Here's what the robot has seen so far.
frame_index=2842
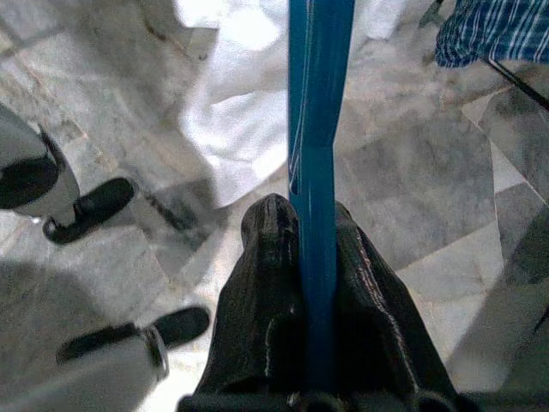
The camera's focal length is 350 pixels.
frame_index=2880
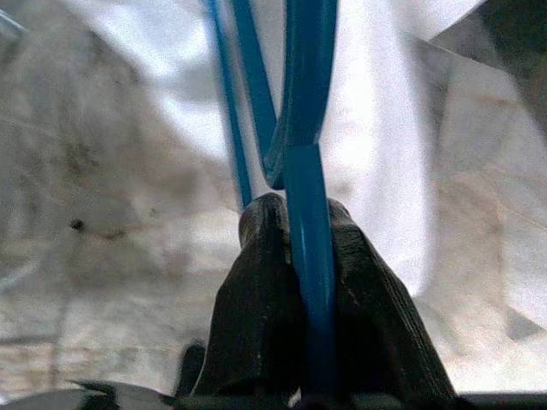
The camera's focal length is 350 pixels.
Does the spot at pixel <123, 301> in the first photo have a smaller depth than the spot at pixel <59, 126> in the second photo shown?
yes
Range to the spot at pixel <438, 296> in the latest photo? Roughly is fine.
0.66 meters
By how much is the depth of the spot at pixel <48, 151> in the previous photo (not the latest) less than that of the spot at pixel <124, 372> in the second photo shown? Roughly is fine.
0.39 meters
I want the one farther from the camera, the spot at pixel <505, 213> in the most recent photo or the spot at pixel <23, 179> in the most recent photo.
the spot at pixel <23, 179> in the most recent photo
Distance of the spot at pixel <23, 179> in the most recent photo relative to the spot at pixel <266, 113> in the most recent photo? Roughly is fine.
1.30 meters
